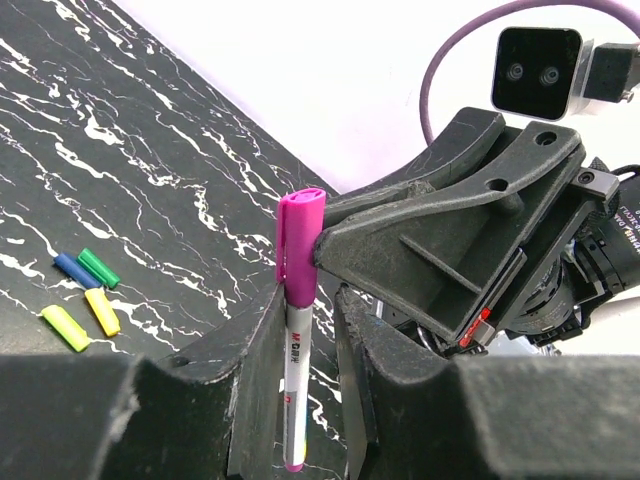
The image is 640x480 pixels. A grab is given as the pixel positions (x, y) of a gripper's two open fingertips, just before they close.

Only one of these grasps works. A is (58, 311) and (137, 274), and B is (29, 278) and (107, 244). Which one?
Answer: B

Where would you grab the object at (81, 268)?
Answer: [[70, 303], [127, 277]]

